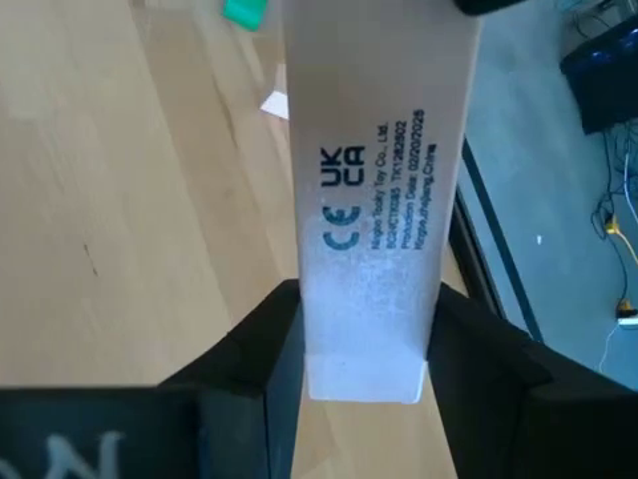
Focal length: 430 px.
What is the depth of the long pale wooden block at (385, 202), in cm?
7.9
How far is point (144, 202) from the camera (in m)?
0.296
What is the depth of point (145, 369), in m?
0.273
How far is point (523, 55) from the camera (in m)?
2.289
